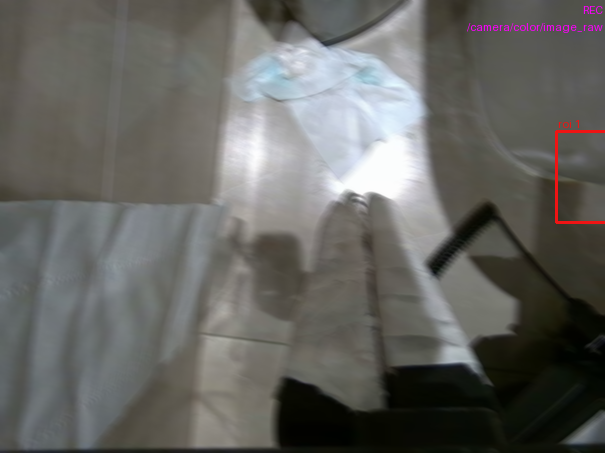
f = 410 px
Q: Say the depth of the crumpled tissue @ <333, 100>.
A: 57.4 cm.
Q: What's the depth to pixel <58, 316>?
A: 13.2 cm.
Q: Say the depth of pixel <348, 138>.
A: 57.7 cm.
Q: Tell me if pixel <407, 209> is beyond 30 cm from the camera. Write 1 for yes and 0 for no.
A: 1
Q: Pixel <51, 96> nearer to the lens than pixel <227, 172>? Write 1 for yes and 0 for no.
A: 1
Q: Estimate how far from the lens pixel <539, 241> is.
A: 55.8 cm.
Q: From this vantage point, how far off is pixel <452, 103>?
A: 57.5 cm.
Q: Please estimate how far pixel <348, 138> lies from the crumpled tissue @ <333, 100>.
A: 5.8 cm.
